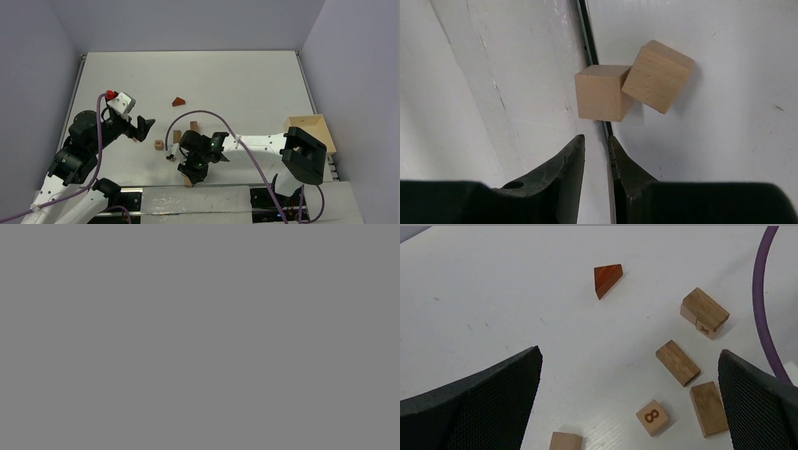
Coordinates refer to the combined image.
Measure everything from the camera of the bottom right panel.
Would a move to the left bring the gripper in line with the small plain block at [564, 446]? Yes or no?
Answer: yes
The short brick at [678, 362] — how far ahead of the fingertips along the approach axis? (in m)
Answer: 0.135
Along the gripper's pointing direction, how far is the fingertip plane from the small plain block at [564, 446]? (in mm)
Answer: 29
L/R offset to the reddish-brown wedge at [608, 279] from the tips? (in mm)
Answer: left 46
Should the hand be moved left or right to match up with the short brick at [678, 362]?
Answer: right
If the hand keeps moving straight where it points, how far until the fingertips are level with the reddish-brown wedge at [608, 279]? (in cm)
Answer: 26.0
